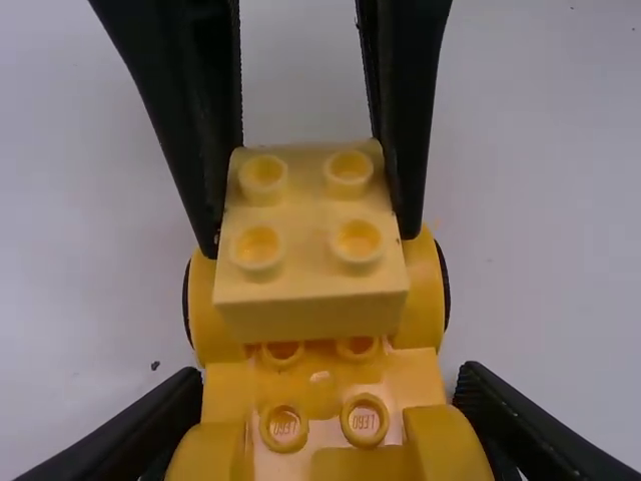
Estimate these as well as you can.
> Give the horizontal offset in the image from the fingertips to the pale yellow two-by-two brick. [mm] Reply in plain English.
It's 4 mm to the left.
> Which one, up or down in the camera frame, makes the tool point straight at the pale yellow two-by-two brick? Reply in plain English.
Move the hand up.
